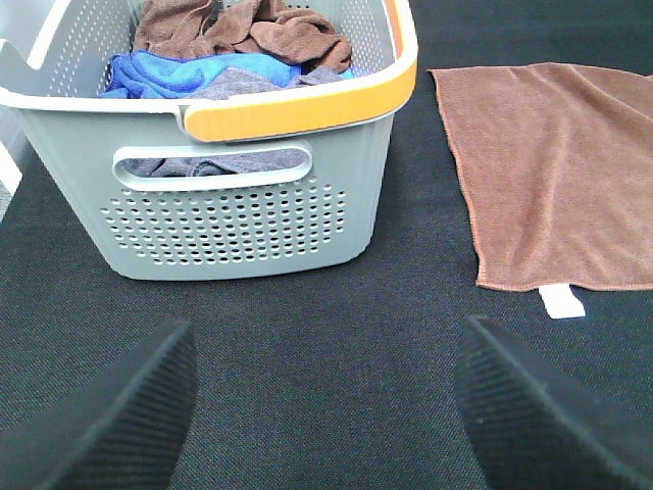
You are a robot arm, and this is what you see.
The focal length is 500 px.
(1) How far do I need to slide sideways to line up with the basket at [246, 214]? (Unit: centimeters)
Solution: 5.0 cm left
(2) How far to go forward till I'm level with the towel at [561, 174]? (Unit: centimeters)
Solution: about 36.9 cm
(3) Where does the towel sit laterally compared with the fingertips? (Unit: centimeters)
Solution: 23.4 cm right
